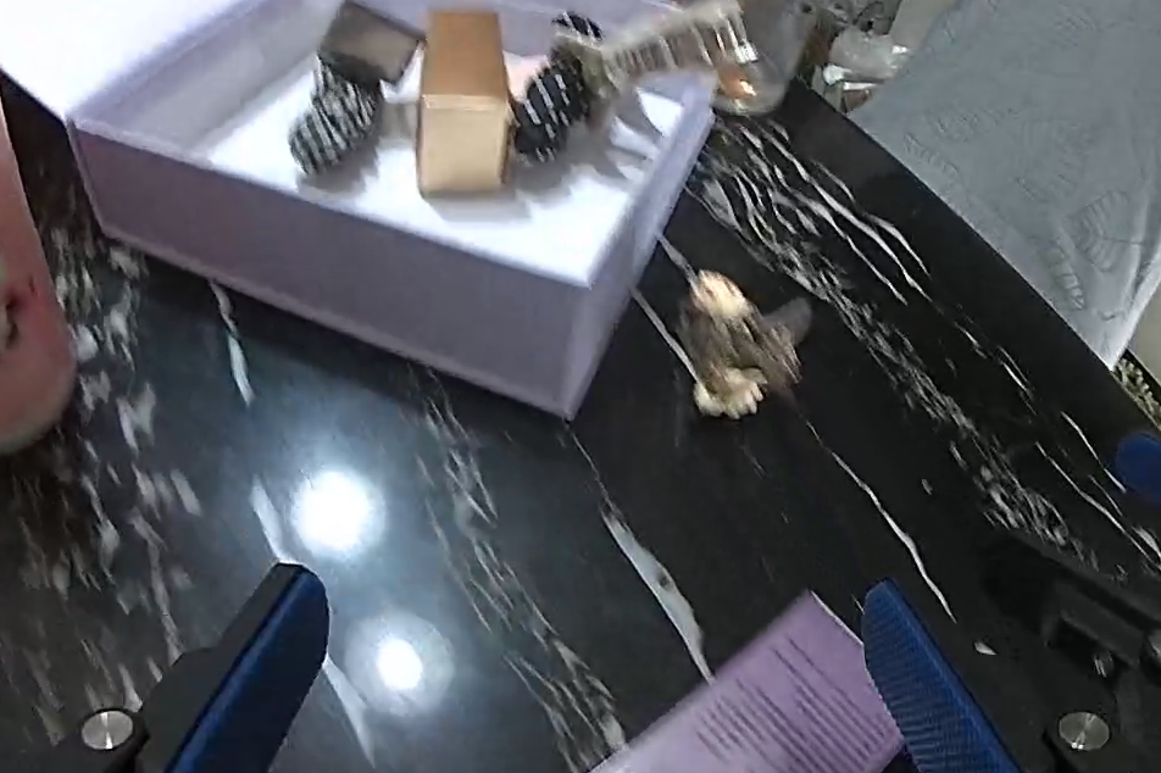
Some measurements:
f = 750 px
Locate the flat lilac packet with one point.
(743, 755)

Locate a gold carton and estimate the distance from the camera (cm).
(461, 103), 27.7 centimeters

